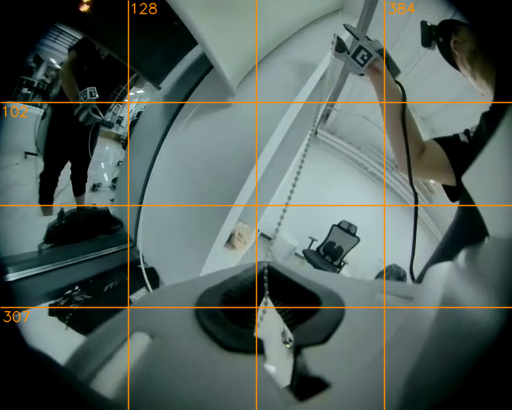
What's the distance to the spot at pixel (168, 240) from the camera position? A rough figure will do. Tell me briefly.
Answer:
32 cm or so.
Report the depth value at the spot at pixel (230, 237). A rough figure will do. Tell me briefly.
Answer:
About 89 cm from the camera.
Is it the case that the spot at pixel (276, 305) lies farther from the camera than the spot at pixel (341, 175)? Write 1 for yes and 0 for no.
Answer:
0
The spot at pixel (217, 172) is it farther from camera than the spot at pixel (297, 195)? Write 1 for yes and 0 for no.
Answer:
0
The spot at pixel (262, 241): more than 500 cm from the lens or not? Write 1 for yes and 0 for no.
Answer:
0
